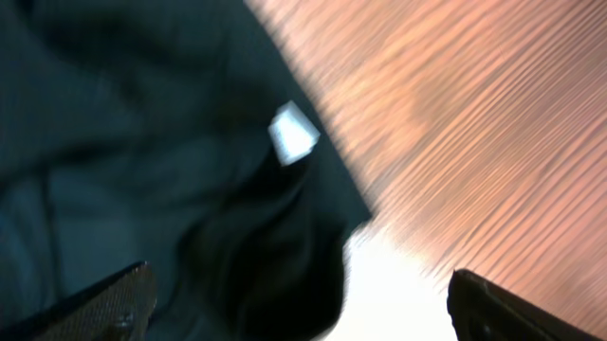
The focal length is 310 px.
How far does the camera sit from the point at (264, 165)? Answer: Maybe 217 mm.
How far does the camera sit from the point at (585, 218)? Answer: Maybe 270 mm.
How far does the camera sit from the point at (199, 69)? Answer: Maybe 200 mm.
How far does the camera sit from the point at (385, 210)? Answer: Maybe 238 mm.
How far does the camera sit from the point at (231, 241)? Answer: Maybe 221 mm.
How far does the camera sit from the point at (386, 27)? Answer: Maybe 216 mm.
